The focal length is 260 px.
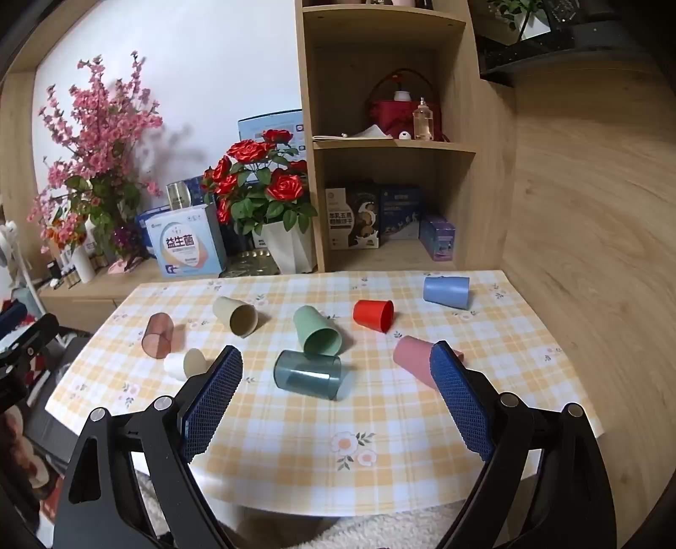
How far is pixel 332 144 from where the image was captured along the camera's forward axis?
539 mm

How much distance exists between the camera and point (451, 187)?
72.9cm

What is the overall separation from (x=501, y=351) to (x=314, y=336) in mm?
372

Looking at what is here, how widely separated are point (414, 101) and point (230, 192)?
1.964 ft

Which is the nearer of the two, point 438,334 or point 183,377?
point 183,377

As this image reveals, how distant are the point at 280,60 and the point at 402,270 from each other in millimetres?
879

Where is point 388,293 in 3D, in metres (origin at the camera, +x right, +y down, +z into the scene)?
(0.133, 0.031, 0.628)

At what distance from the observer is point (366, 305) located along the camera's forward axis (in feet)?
1.671

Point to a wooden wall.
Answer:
(592,254)

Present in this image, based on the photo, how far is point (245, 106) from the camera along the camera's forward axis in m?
0.789

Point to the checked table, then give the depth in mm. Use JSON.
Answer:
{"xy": [380, 431], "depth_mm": 327}

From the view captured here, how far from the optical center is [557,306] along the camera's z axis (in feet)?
1.374

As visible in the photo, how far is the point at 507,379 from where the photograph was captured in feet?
1.193

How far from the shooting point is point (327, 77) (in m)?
0.701

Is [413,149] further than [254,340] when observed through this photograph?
Yes

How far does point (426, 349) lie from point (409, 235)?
2.128ft

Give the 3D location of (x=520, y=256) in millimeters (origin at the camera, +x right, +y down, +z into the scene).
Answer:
(500, -64, 570)

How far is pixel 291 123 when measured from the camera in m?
0.761
